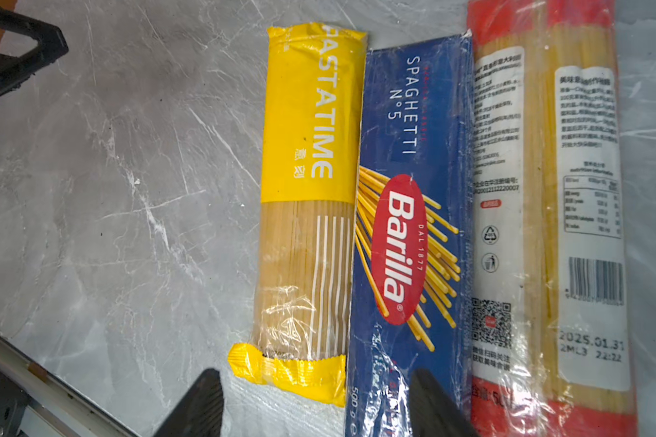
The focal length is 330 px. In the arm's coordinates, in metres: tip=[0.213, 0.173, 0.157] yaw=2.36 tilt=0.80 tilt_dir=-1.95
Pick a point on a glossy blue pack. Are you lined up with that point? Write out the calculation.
Glossy blue pack: at (411, 218)
Going straight down, the gripper lands at: (383, 338)
Offset right in the image: about 0.019 m
Offset up in the image: about 0.064 m
Image right, in the arm's axes = (cos(yaw), sin(yaw)) = (cos(2.36), sin(2.36)) = (-0.710, 0.704)
Image up, in the arm's axes = (-sin(yaw), cos(yaw)) = (-0.704, -0.710)
Move = offset right * image right + offset up * image up = 0.019 * (-0.710, 0.704) + 0.064 * (-0.704, -0.710) = (-0.059, -0.032) m
Target = tip + move = (0.213, 0.173) + (-0.059, -0.032) = (0.154, 0.141) m
Length of the move = sqrt((-0.059)^2 + (-0.032)^2) = 0.067 m
Lined up (within 0.02 m)? 0.067 >= 0.02, so no
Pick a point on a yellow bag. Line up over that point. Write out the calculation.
Yellow bag: at (309, 118)
Going straight down, the gripper lands at: (383, 338)
Offset right in the image: about -0.052 m
Offset up in the image: about 0.144 m
Image right, in the arm's axes = (cos(yaw), sin(yaw)) = (cos(2.36), sin(2.36)) = (-0.710, 0.704)
Image up, in the arm's axes = (-sin(yaw), cos(yaw)) = (-0.704, -0.710)
Move = offset right * image right + offset up * image up = -0.052 * (-0.710, 0.704) + 0.144 * (-0.704, -0.710) = (-0.064, -0.139) m
Target = tip + move = (0.213, 0.173) + (-0.064, -0.139) = (0.149, 0.034) m
Length of the move = sqrt((-0.064)^2 + (-0.139)^2) = 0.153 m
Lined up before moving (within 0.02 m)? 0.153 >= 0.02, so no
